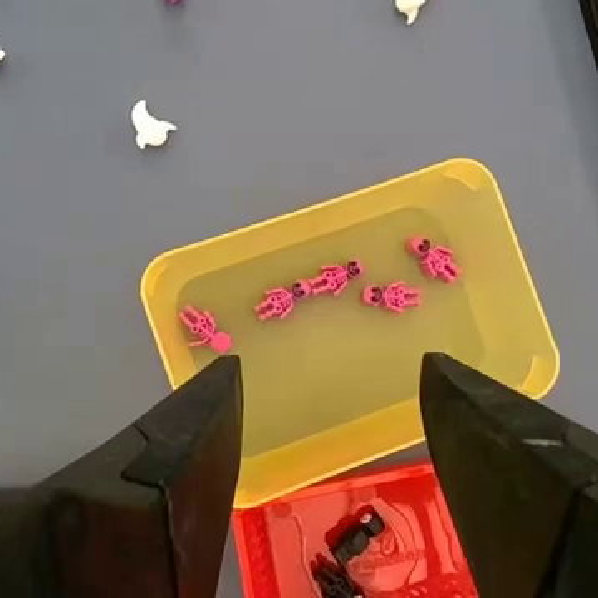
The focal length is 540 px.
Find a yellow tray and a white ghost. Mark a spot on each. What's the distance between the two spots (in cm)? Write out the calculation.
Yellow tray: pixel (331, 359), depth ≈ 32.2 cm
White ghost: pixel (153, 130), depth ≈ 31.9 cm
Gap across the image ≈ 17.2 cm
Depth gap = 32.2 − 31.9 = 0.3 cm
Distance = √(gap across the image² + depth gap²) = √(17.2² + 0.3²) = 17.2 cm
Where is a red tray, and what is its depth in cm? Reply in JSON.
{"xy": [411, 565], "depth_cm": 31.8}
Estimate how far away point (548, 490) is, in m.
0.065
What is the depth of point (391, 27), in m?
0.342
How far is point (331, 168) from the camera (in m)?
0.333
